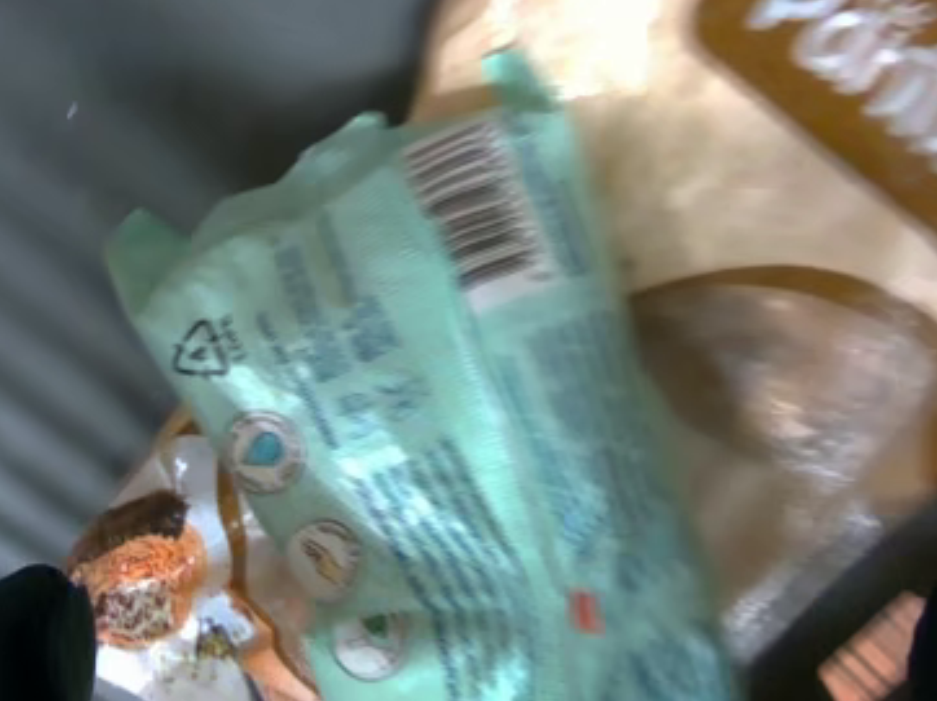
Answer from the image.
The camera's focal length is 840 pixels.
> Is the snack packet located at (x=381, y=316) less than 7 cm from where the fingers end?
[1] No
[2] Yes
[2]
